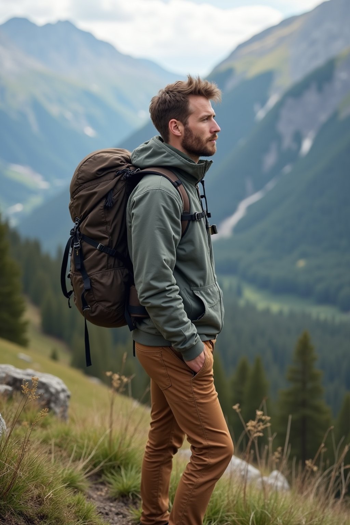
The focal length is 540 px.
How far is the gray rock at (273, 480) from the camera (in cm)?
582.4
